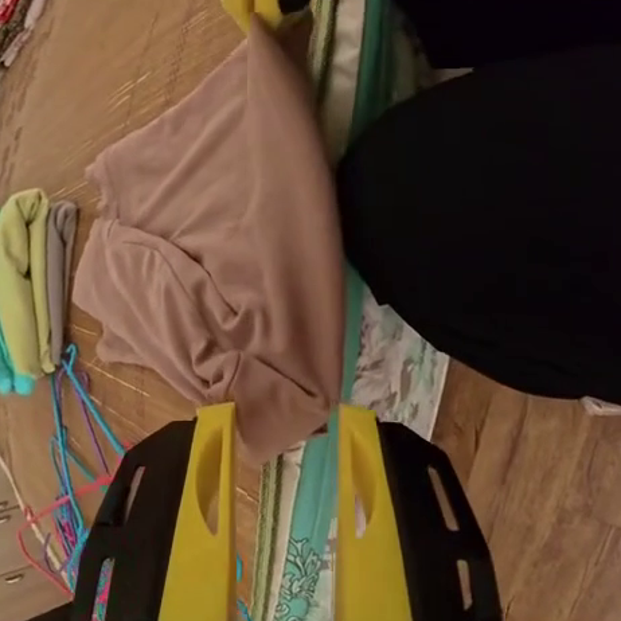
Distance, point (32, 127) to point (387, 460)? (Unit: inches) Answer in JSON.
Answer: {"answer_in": 38.0}
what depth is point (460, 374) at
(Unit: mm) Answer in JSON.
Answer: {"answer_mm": 634}
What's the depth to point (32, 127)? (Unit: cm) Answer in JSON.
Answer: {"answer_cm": 67.0}
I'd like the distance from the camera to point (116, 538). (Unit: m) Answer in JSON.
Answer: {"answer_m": 0.067}
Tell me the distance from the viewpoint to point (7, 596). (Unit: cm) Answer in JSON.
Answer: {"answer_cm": 104.8}
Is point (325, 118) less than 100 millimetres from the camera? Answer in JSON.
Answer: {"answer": false}
